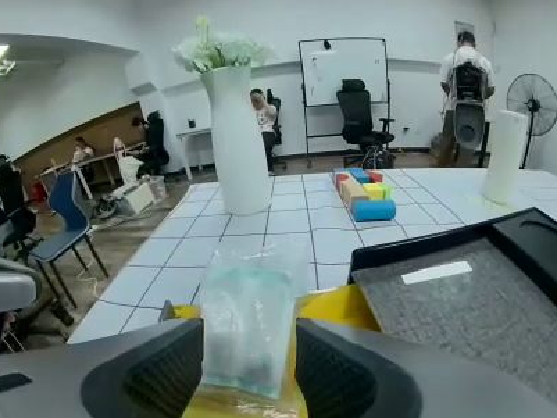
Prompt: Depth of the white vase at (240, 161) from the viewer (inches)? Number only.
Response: 12.7

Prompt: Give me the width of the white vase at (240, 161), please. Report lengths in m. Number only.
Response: 0.077

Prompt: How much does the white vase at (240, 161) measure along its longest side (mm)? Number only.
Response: 230

